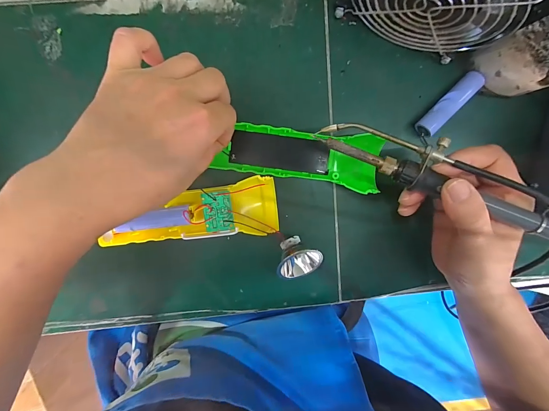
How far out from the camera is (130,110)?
6.36 inches

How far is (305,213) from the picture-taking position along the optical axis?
273 millimetres

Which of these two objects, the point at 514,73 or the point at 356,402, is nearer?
the point at 356,402

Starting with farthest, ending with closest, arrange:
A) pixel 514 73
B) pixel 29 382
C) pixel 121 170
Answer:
pixel 29 382 → pixel 514 73 → pixel 121 170

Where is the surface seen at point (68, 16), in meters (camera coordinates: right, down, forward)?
(-0.174, -0.160, 0.235)

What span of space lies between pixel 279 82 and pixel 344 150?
98 mm

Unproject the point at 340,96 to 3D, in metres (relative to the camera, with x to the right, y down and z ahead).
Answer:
(0.061, -0.102, 0.258)

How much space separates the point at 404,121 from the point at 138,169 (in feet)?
0.785

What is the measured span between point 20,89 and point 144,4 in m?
0.131

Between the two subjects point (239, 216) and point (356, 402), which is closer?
point (356, 402)

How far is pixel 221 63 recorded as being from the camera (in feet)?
0.819

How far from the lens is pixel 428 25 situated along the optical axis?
0.686 ft

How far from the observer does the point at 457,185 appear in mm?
185

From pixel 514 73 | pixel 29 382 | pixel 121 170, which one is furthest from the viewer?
pixel 29 382

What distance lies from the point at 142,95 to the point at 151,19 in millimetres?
121

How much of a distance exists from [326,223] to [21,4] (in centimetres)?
32.3

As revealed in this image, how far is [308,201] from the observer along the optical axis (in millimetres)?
271

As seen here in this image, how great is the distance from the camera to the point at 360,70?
0.841 ft

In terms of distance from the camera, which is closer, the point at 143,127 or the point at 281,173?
the point at 143,127

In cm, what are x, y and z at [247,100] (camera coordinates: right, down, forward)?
(-2.5, -9.8, 26.0)

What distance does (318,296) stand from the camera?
0.286 metres

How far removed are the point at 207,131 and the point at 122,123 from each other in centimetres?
4.8

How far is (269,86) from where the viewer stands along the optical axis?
0.846 ft
